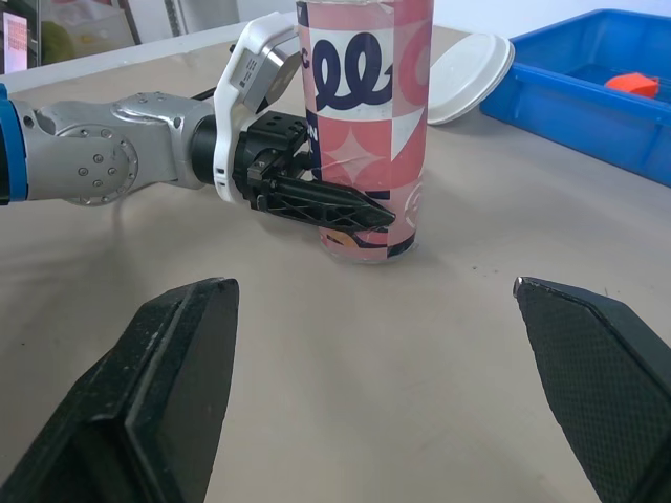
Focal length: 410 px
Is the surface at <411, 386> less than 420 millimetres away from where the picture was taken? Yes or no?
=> yes
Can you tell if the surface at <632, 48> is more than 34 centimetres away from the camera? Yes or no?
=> yes
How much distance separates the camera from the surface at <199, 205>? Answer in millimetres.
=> I'd say 317 millimetres.
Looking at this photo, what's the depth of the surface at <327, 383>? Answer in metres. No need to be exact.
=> Close to 0.19 metres.
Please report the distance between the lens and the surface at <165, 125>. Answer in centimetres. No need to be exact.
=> Its depth is about 25 centimetres.
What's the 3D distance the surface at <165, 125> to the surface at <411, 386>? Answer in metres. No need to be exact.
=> I get 0.21 metres.
